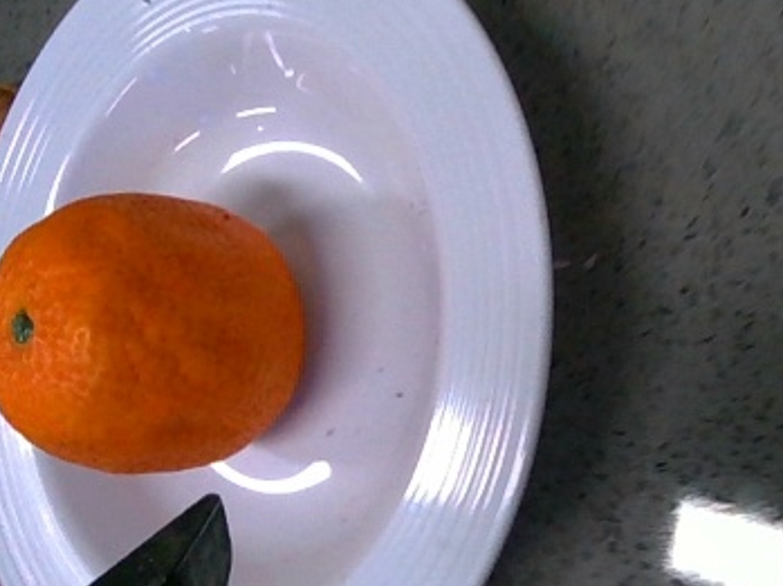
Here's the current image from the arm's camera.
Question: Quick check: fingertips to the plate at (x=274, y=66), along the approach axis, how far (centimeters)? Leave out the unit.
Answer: 17

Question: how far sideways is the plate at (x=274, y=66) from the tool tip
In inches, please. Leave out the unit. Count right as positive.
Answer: -3

